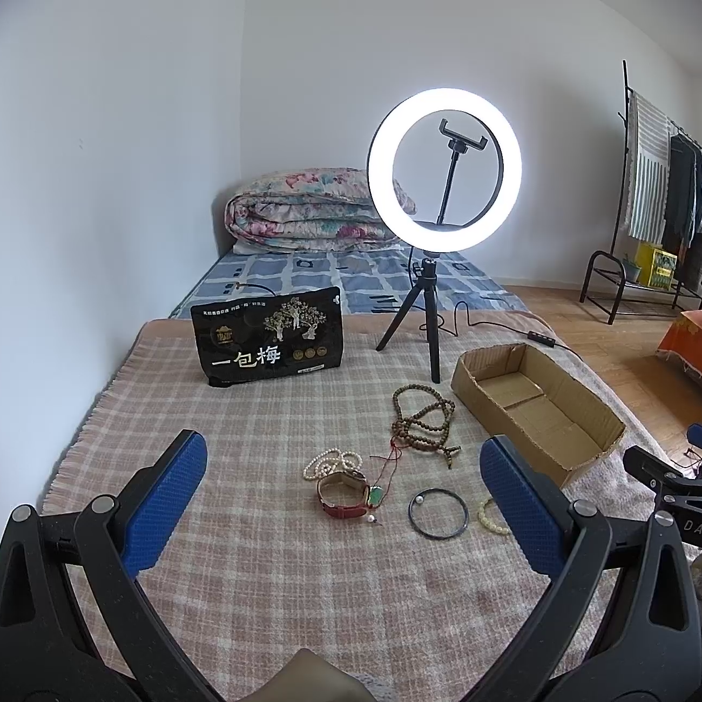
1. Which item needs only a narrow doorway for the arm to carry it through, the black snack bag at [247, 339] or the watch?
the watch
2. Which would need a bigger patch of clear table to be put down, the watch or the black snack bag at [247, 339]?
the black snack bag
